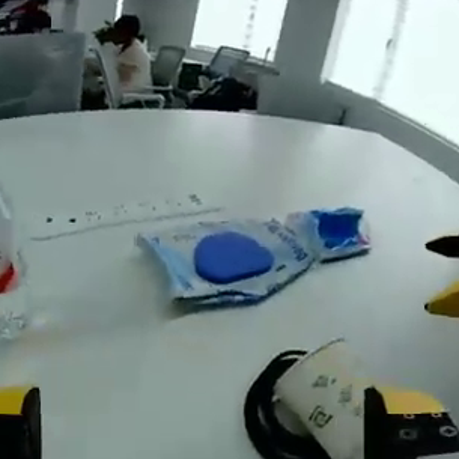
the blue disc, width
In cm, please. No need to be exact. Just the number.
10
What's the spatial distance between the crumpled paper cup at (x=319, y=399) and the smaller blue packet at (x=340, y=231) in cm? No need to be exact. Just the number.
32
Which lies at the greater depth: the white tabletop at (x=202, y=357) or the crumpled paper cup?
white tabletop
